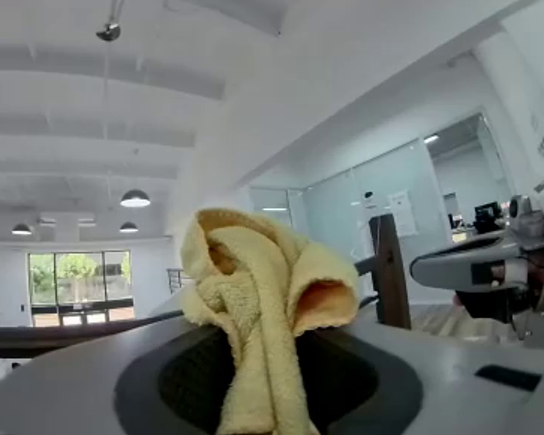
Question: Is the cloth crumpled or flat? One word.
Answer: Crumpled

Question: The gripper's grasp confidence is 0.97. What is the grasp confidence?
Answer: 0.97

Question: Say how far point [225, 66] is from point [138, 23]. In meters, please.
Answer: 1.29 metres

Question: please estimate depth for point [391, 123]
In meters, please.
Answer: 3.05 metres

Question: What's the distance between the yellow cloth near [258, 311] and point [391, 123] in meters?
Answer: 3.77 metres

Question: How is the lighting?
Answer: Bright, with daylight and ceiling lights.

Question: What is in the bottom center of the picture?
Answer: It is a yellow cloth held in the gripper.

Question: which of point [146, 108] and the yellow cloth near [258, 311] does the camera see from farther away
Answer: point [146, 108]

